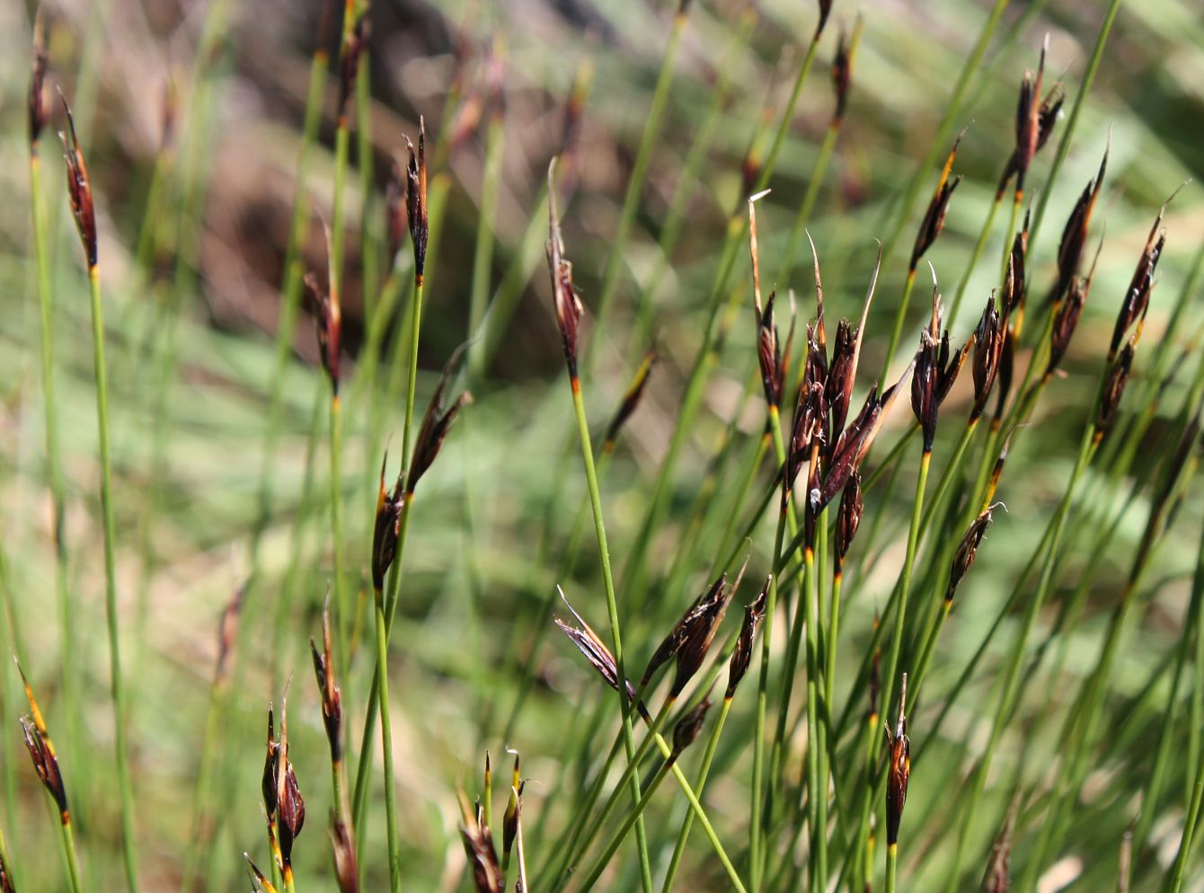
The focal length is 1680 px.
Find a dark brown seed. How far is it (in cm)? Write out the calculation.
Location: (562, 279)
Edges: (548, 166), (574, 380)
Size in the image = √((574 − 548)² + (380 − 166)²) = 216 px
Real size ≈ 2.2 cm
Distance from the camera = focal length × real size / size in the image = 1680 × 2.2 / 216 = 17.1 cm
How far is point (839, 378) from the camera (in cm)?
17.0
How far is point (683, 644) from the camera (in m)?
0.168
